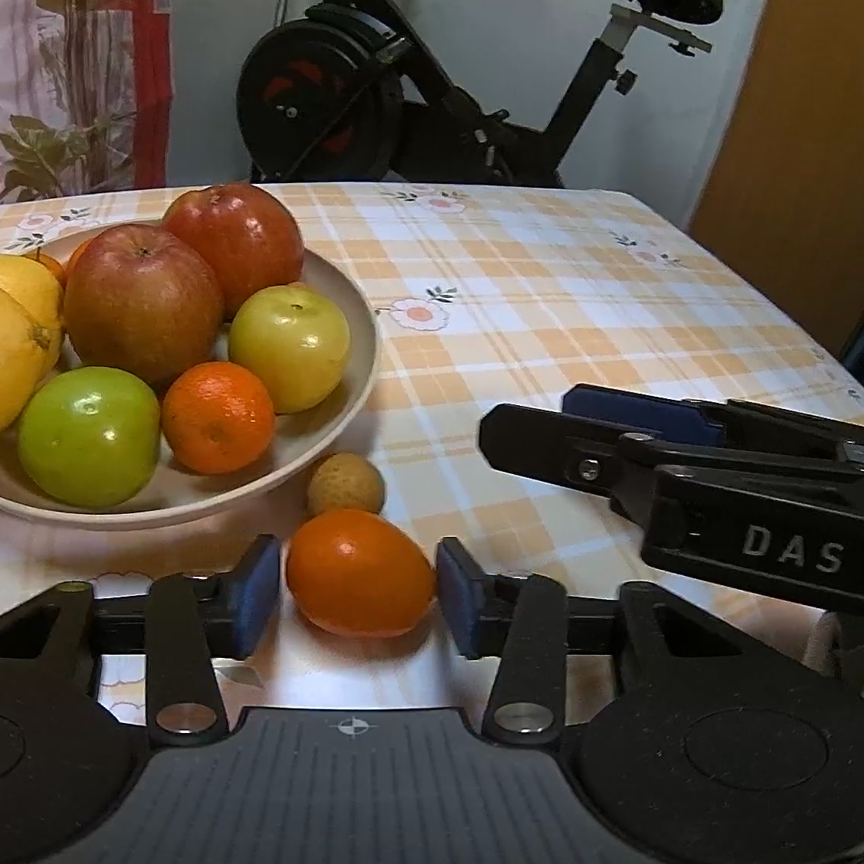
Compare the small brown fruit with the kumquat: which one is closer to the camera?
the kumquat

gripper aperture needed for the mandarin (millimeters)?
approx. 37 mm

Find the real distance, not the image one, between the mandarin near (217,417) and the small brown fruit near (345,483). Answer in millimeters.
approx. 45 mm

